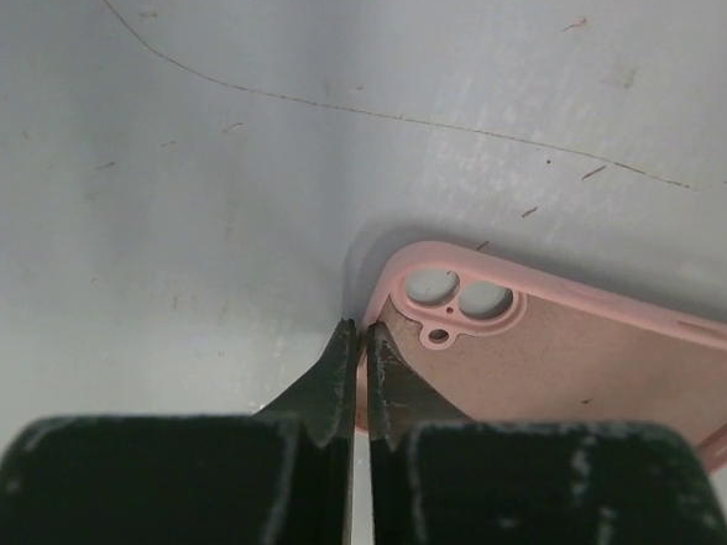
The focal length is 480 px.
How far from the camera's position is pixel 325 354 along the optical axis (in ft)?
0.37

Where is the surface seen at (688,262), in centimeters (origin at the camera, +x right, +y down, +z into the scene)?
(9.7, -0.3, 14.2)

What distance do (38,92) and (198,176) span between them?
39mm

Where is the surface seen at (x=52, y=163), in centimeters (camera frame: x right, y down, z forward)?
(-7.9, -2.8, 12.3)

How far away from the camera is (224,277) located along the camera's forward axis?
0.14 m

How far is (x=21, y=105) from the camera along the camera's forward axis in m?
0.12

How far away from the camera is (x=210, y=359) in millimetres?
159

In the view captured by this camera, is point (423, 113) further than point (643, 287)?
No

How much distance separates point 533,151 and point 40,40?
0.12m

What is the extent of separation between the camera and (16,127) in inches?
4.64

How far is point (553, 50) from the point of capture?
0.363 feet

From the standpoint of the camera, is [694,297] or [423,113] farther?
[694,297]

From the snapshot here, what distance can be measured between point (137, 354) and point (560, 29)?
0.499ft

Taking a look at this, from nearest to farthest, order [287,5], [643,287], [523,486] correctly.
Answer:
1. [523,486]
2. [287,5]
3. [643,287]

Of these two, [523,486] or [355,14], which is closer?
[523,486]

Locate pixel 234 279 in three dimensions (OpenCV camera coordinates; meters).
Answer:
(-0.038, 0.002, 0.143)

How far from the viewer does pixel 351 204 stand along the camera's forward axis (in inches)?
5.15

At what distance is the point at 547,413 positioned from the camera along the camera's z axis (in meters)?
0.18

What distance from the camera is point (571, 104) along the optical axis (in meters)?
0.12

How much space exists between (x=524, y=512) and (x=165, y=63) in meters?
0.12

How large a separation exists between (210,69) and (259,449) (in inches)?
4.02

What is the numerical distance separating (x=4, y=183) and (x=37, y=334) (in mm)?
51

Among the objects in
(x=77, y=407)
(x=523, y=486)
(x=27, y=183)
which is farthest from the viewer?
(x=77, y=407)
